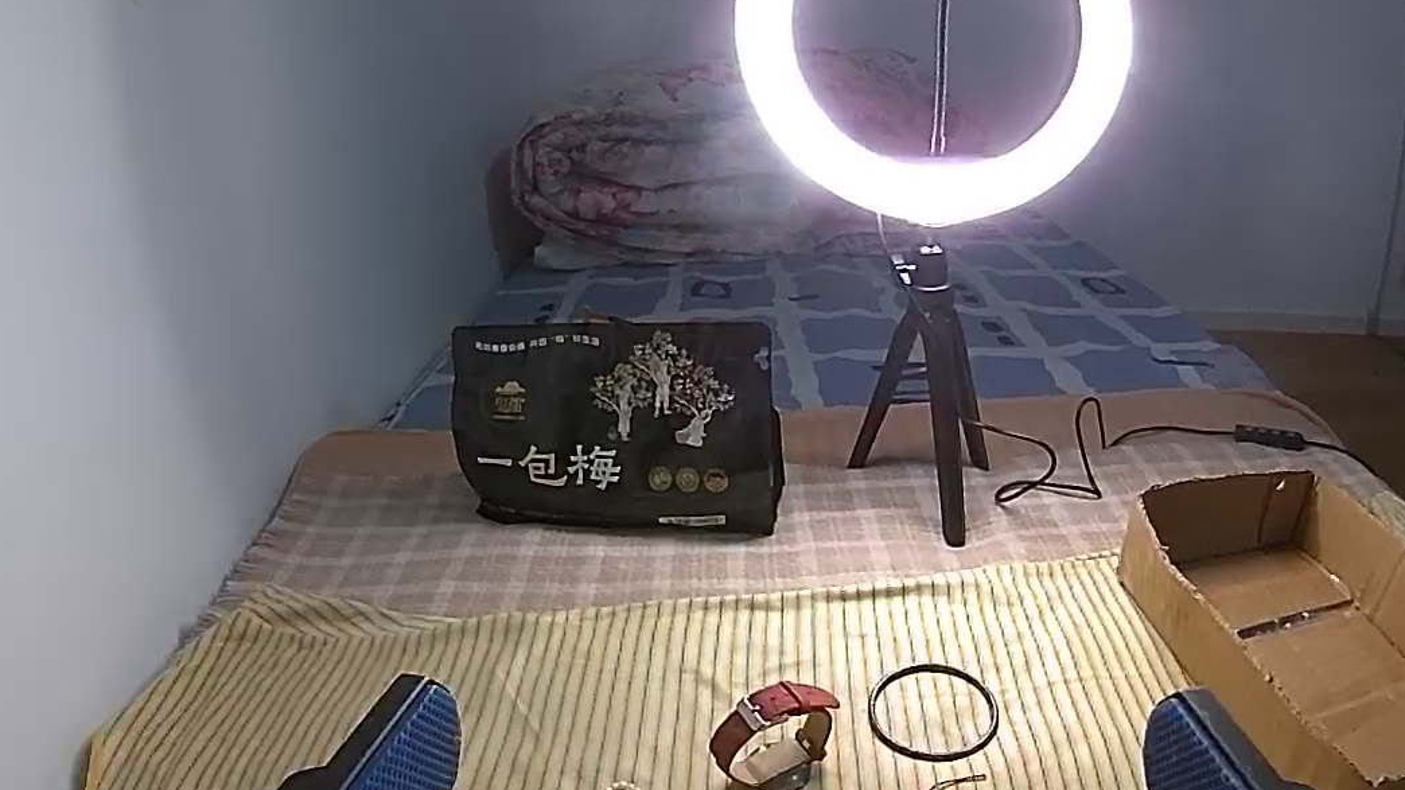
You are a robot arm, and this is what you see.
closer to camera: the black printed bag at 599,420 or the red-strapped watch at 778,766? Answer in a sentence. Measured from the camera, the closer of the black printed bag at 599,420 and the red-strapped watch at 778,766 is the red-strapped watch.
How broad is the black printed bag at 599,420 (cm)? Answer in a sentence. Side to side, the width of the black printed bag at 599,420 is about 14.3 cm.
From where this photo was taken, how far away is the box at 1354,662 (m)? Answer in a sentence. Looking through the camera, the box at 1354,662 is about 0.414 m away.
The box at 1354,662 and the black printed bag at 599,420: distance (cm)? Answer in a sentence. The black printed bag at 599,420 lies at a distance from the box at 1354,662 of about 52.4 cm.
